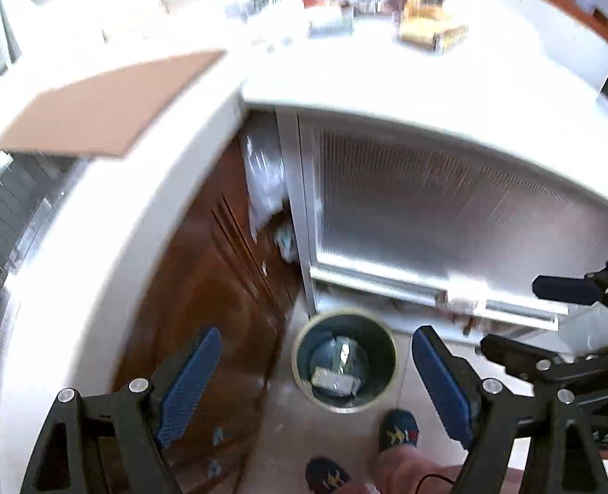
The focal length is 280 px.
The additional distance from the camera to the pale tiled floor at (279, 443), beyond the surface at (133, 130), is 50 centimetres.
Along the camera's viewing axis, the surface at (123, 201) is 17 centimetres out.
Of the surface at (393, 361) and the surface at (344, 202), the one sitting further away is the surface at (393, 361).
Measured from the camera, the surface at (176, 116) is 21 centimetres away.
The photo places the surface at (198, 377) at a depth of 9 centimetres.
